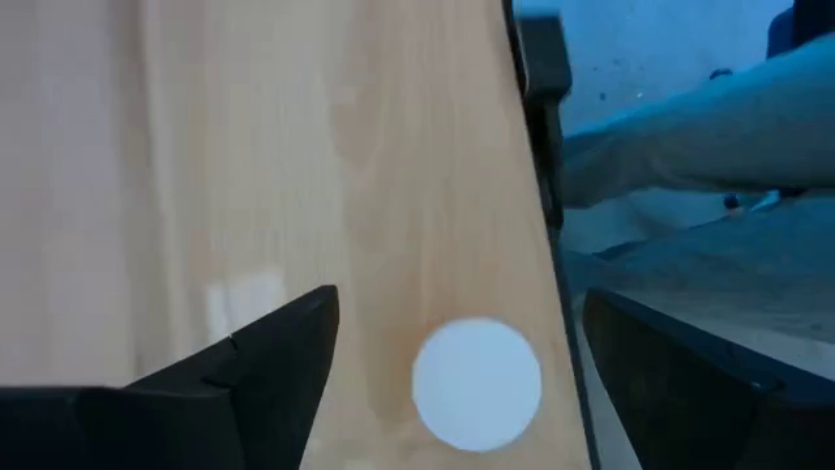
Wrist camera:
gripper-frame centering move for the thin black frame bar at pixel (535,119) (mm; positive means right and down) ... 53, -38
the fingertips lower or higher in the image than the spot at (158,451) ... higher
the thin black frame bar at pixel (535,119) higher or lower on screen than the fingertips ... higher
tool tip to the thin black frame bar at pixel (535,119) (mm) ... 161
